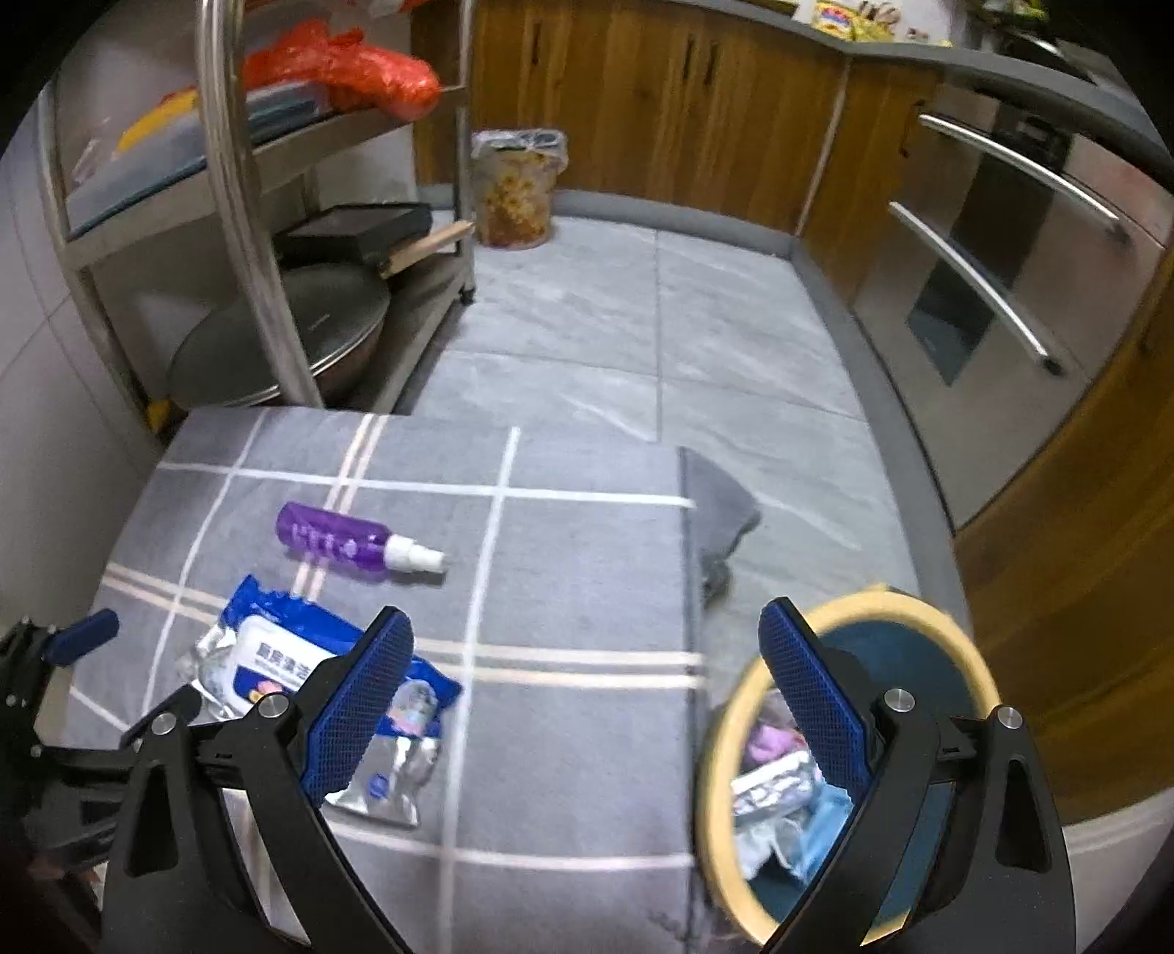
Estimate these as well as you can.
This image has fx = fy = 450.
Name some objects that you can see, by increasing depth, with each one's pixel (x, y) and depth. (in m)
1. blue wet wipes package: [263, 642]; 0.205 m
2. trash bin: [897, 638]; 0.267 m
3. trash bin: [516, 172]; 0.867 m

